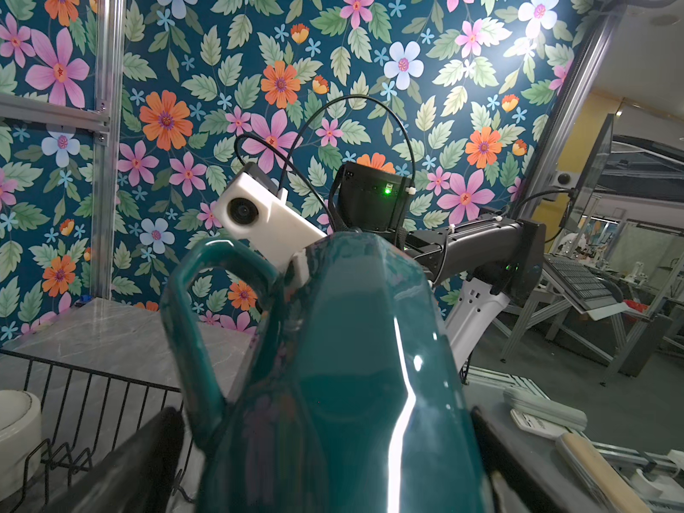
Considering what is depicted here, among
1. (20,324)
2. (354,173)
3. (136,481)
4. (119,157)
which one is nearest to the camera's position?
(136,481)

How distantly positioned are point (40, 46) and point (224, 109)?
1.004ft

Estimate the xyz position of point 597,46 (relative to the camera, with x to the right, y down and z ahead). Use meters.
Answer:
(0.555, -0.430, 0.659)

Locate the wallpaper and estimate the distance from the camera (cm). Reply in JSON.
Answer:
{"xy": [540, 27], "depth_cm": 66.4}

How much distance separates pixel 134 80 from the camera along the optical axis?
24.65 inches

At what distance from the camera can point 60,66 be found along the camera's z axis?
50.3 centimetres

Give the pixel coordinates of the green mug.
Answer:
(352, 377)

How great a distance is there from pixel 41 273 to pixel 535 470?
0.814 meters

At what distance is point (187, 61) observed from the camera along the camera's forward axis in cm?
62.6

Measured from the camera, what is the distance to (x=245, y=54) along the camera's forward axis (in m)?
0.632

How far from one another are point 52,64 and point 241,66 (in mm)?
336

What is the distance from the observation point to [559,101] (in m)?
0.705

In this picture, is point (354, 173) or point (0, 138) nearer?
point (354, 173)

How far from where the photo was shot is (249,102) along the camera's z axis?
0.656 meters

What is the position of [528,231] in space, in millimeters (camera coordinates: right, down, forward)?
(265, -33, 425)

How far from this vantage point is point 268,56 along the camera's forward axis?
637mm

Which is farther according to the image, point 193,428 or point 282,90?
point 282,90

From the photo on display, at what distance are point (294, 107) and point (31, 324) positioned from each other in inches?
27.56

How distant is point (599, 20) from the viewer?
0.656 metres
